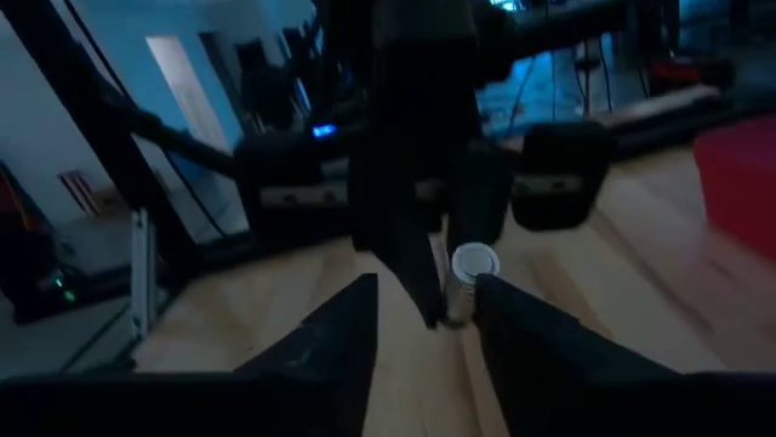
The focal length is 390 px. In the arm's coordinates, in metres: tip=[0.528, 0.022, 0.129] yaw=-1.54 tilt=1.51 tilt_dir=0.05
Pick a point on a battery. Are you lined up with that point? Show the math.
Battery: pixel (475, 259)
Where the gripper would land, going straight down: below the picture
Error right in the picture ≈ 0.016 m
Error up in the picture ≈ 0.020 m
Picture right, in the arm's axes = (cos(yaw), sin(yaw)) = (cos(-1.54), sin(-1.54)) = (0.031, -1.000)
Picture up, in the arm's axes = (-sin(yaw), cos(yaw)) = (1.000, 0.031)
Move = error right × picture right + error up × picture up = 0.016 × (0.031, -1.000) + 0.020 × (1.000, 0.031) = (0.020, -0.015) m
Target = tip + move = (0.528, 0.022) + (0.020, -0.015) = (0.548, 0.007) m
Distance to move = √(0.020² + (-0.015)²) = 0.025 m
Lined up (within 0.02 m)? 0.025 ≥ 0.02, so no
